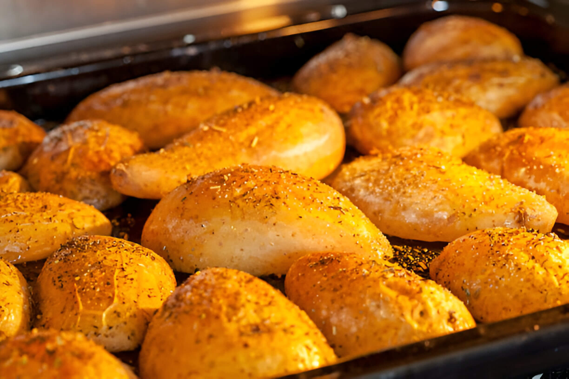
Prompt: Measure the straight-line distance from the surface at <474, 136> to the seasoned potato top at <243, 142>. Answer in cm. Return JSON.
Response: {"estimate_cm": 10.4}

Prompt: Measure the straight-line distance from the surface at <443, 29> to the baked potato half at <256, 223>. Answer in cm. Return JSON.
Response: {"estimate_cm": 21.6}

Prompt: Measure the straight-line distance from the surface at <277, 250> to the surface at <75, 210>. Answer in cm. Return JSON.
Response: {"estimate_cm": 8.5}

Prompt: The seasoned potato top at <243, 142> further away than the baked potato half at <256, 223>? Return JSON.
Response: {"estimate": true}

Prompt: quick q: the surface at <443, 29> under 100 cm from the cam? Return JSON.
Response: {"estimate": true}

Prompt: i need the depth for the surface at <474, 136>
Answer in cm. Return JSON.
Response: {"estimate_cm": 39.9}

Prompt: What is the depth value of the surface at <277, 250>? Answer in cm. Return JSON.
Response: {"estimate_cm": 32.3}

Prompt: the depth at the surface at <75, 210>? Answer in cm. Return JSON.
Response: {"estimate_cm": 35.1}

